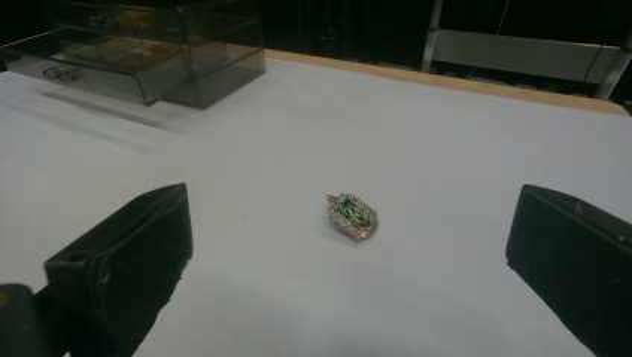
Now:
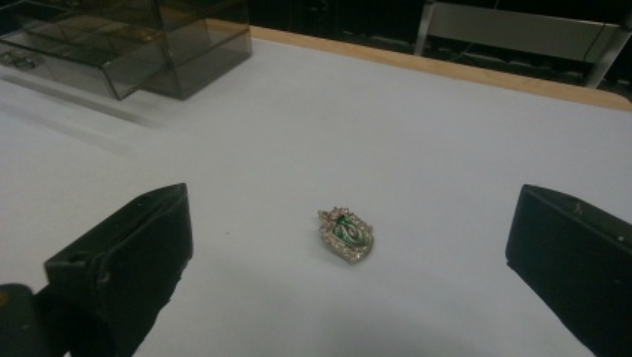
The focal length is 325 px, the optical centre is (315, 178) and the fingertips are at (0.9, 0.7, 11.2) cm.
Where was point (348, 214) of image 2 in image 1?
[354, 199]
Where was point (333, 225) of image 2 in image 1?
[340, 207]
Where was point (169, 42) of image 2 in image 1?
[192, 57]
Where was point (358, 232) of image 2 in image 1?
[363, 214]
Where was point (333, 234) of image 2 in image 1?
[340, 215]
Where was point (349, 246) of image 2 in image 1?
[355, 225]
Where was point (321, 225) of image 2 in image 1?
[329, 207]
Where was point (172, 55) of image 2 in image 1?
[195, 68]
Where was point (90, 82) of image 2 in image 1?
[123, 91]
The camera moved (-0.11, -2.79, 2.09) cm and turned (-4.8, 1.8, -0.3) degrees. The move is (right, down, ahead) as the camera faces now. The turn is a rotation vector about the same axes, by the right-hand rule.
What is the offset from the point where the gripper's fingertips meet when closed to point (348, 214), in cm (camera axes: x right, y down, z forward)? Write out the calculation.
In image 1: (354, 199)
Lens distortion: small
Without the rotation = (354, 199) rotated by (4.8, -1.8, 0.3) degrees = (344, 172)
Parallax in y = 172 - 214 = -42 px
Pixels from centre = 172 - 178 = -6 px
Depth = (focal length * move down - pixels from centre * move ahead) / parallax = (325 * (-2.79) - (-6) * 2.09) / (-42) = (-906.75 - (-12.54)) / (-42) = -894.21 / (-42) = 21.3 cm
Right of the camera = (x - centre x) * depth / focal length = (348 - 315) * 21.3 / 325 = 2.2 cm
Down from the camera = (y - centre y) * depth / focal length = (214 - 178) * 21.3 / 325 = 2.4 cm
Offset = (right, down, depth) - fingertips = (2.2, 2.4, 21.3) - (0.9, 0.7, 11.2) = (1.3, 1.7, 10.1) cm
Between the fingers? no
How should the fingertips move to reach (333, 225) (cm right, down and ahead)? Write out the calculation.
In image 1: (340, 207)
Lens distortion: small
Without the rotation = (340, 207) rotated by (4.8, -1.8, 0.3) degrees = (330, 180)
Parallax in y = 180 - 225 = -45 px
Pixels from centre = 180 - 178 = 2 px
Depth = (focal length * move down - pixels from centre * move ahead) / parallax = (325 * (-2.79) - 2 * 2.09) / (-45) = (-906.75 - 4.18) / (-45) = -910.93 / (-45) = 20.2 cm
Right of the camera = (x - centre x) * depth / focal length = (333 - 315) * 20.2 / 325 = 1.1 cm
Down from the camera = (y - centre y) * depth / focal length = (225 - 178) * 20.2 / 325 = 2.9 cm
Offset = (right, down, depth) - fingertips = (1.1, 2.9, 20.2) - (0.9, 0.7, 11.2) = (0.2, 2.2, 9.0) cm
Between the fingers? no
